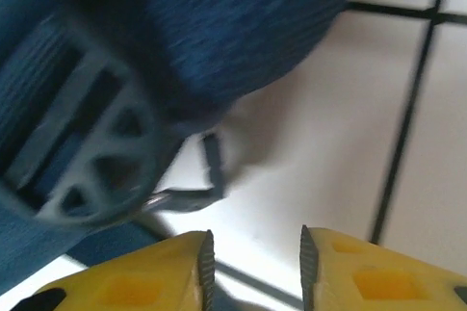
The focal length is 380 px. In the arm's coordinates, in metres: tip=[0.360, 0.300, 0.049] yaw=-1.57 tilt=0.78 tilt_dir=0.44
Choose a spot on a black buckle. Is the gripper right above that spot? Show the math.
Black buckle: pixel (107, 183)
Going straight down, the gripper lands at: (299, 235)
Gap right in the image ≈ -0.011 m
Gap up in the image ≈ 0.015 m
Image right, in the arm's axes = (cos(yaw), sin(yaw)) = (cos(-1.57), sin(-1.57)) = (0.001, -1.000)
Image up, in the arm's axes = (-sin(yaw), cos(yaw)) = (1.000, 0.001)
Move = gap right * image right + gap up * image up = -0.011 * (0.001, -1.000) + 0.015 * (1.000, 0.001) = (0.015, 0.011) m
New position = tip + move = (0.360, 0.300) + (0.015, 0.011) = (0.375, 0.311) m
Distance to move = sqrt(0.015^2 + 0.011^2) = 0.019 m
Lined up (within 0.02 m)? 0.019 < 0.02, so yes
